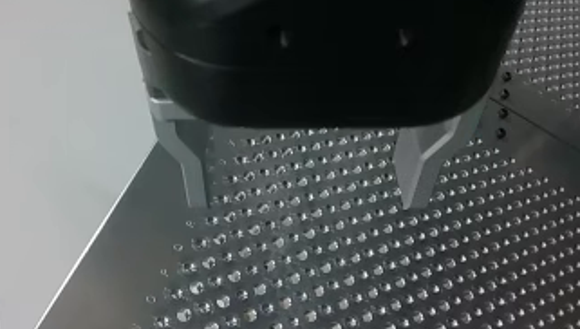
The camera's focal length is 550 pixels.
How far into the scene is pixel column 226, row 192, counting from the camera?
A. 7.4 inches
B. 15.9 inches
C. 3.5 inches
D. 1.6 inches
B
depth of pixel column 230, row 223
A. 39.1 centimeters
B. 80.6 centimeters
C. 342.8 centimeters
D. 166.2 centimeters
A
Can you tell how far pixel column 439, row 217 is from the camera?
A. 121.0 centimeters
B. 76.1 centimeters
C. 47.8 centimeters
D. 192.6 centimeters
C
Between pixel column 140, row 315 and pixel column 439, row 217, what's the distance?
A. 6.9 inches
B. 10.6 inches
B
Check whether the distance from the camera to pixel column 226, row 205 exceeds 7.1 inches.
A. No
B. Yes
B
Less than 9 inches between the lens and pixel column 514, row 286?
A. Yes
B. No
B
